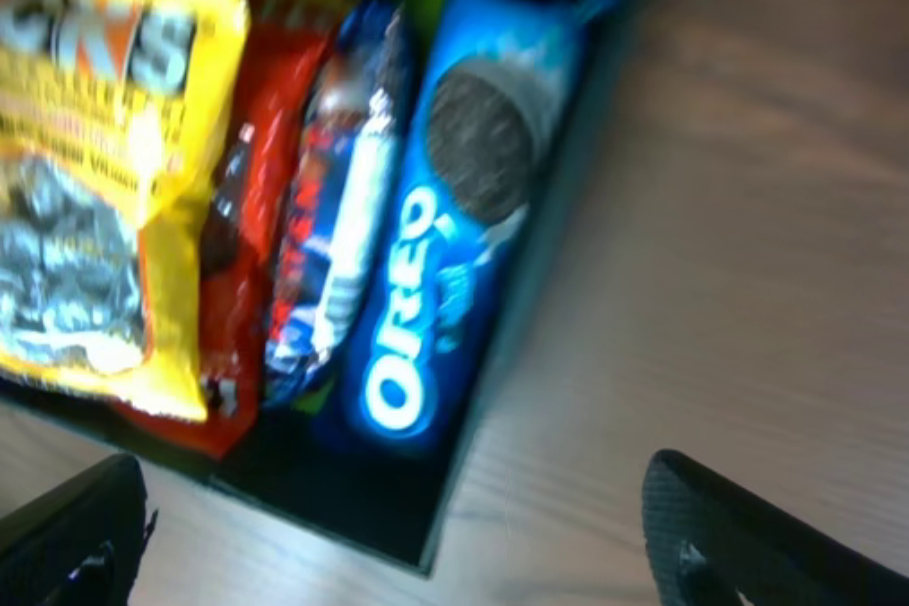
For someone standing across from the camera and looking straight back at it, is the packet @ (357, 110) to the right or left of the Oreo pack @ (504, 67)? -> right
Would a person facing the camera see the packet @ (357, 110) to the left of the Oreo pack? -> no
